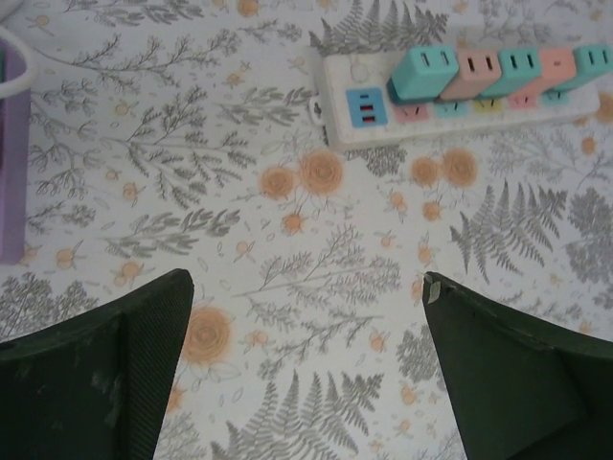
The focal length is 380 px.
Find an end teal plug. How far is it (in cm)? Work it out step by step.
Pixel: (425, 74)
Edge pixels: (391, 77), (456, 69)
Size in pixels = sqrt((456 - 391)**2 + (77 - 69)**2) = 65 px
Physical size ~ 5.1 cm
Distance = focal length * physical size / size in pixels = 380 * 5.1 / 65 = 29.8 cm
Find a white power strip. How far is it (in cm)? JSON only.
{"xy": [333, 97], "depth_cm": 31.8}
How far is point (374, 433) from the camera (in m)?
0.335
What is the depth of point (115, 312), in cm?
9.8
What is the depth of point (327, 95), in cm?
32.3
